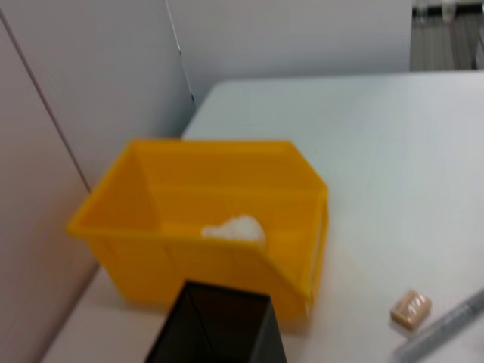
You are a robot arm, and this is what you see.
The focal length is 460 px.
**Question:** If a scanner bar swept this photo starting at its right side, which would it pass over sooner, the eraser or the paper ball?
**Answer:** The eraser.

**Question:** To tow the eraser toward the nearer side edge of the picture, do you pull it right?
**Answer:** Yes.

